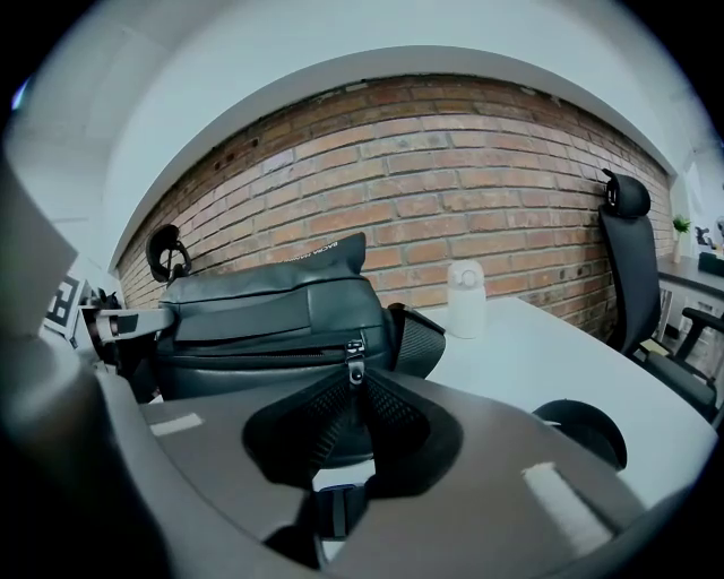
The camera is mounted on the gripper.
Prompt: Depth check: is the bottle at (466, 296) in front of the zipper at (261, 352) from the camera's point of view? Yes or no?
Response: No

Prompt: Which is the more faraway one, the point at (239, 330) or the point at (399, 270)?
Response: The point at (399, 270)

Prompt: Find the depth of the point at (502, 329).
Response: 279 mm

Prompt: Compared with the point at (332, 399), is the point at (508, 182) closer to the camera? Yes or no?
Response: No

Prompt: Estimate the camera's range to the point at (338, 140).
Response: 378 mm

